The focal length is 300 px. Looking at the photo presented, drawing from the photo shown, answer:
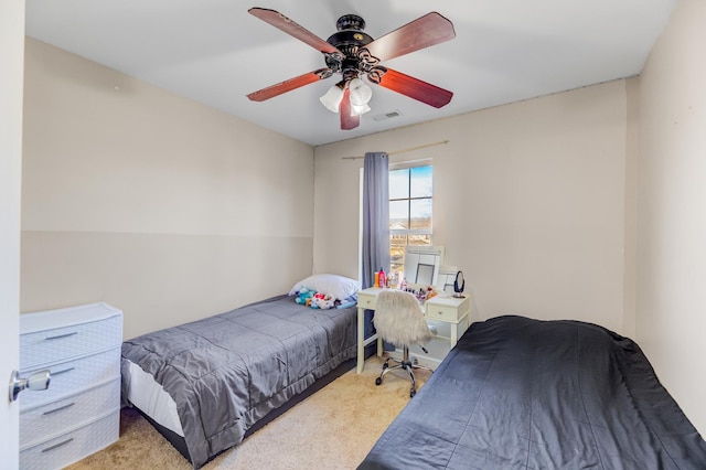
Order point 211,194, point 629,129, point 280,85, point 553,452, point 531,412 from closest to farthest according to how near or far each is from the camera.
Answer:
1. point 553,452
2. point 531,412
3. point 280,85
4. point 629,129
5. point 211,194

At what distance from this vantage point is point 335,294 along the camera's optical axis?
3160 millimetres

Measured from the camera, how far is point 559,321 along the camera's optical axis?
7.29 ft

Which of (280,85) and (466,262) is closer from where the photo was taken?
(280,85)

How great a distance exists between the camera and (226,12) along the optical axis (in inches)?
62.9

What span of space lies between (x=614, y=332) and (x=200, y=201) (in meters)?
3.50

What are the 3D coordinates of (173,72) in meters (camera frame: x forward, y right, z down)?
(2.20, -1.32, -1.20)

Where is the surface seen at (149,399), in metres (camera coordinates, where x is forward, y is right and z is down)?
(1.85, -1.26, 1.02)

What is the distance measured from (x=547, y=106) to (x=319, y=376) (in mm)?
2913

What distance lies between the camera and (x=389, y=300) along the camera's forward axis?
2527 millimetres

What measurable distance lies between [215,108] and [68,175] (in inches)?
50.7

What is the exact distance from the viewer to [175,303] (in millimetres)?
2539

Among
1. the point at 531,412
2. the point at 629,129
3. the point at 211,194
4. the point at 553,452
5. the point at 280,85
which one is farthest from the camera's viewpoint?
the point at 211,194

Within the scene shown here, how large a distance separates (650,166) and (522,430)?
1802mm

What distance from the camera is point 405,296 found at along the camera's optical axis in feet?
8.07

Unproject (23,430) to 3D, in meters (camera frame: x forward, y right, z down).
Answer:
(1.55, -1.70, 1.01)

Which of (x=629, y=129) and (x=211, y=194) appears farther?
(x=211, y=194)

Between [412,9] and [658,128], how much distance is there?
1.57 meters

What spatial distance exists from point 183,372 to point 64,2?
2085 millimetres

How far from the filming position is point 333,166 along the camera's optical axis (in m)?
3.77

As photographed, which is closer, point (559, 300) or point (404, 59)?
point (404, 59)

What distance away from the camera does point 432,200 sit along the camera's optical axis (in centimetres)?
302

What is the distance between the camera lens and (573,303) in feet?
7.72
